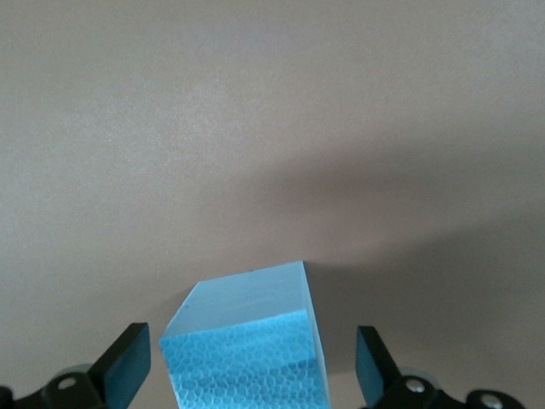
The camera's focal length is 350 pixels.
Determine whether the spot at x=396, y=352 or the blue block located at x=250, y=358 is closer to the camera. the blue block located at x=250, y=358
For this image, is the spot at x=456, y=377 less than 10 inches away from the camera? yes
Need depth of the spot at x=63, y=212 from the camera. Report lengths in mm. around 198 millimeters
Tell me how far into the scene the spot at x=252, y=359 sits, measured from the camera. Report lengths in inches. around 5.3 inches
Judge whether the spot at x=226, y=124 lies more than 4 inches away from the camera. yes
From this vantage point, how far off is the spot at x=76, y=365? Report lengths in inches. around 8.3 inches
